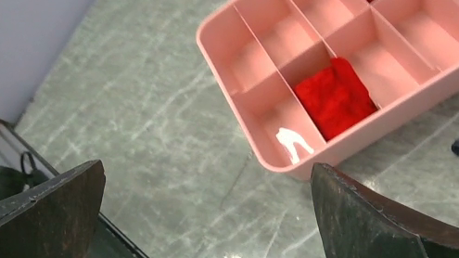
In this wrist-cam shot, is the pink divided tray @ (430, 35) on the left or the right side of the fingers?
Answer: right
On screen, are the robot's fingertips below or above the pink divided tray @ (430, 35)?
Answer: below
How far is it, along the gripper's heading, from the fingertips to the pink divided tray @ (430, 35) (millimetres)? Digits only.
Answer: 259
